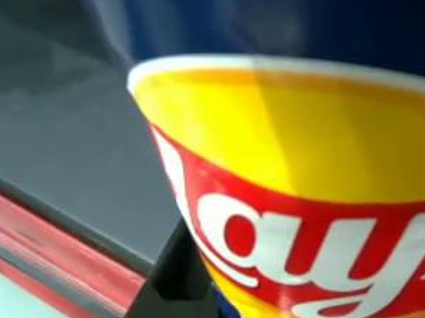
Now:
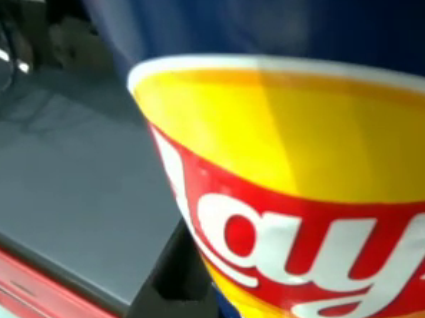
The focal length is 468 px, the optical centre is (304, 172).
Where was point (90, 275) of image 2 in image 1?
[98, 224]
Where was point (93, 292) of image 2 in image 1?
[100, 241]
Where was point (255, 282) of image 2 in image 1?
on the gripper
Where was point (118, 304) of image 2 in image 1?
[125, 252]
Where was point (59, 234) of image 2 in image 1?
[66, 184]
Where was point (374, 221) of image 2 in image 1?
on the gripper
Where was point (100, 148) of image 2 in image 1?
[108, 102]
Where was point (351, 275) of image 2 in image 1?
on the gripper
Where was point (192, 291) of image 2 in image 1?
on the gripper
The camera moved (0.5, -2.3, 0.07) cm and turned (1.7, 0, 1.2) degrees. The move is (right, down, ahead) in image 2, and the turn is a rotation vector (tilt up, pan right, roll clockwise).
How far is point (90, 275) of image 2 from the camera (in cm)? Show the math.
Match in image 1: (98, 224)
Lens distortion: small
Corrected for the turn = (98, 224) rotated by (-1.7, 0, -1.2) degrees = (98, 242)
Parallax in y = 242 − 275 = -33 px
Pixels from centre = 242 − 172 = 70 px
Depth = (focal length × move down − pixels from centre × move ahead) / parallax = (468 × (-2.3) − 70 × 0.07) / (-33) = (-1076.4 − 4.9) / (-33) = -1081.3 / (-33) = 32.8 cm
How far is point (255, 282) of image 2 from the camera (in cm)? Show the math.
Match in image 1: it moves with the camera, so can't triangulate
Depth ≈ 6.3 cm
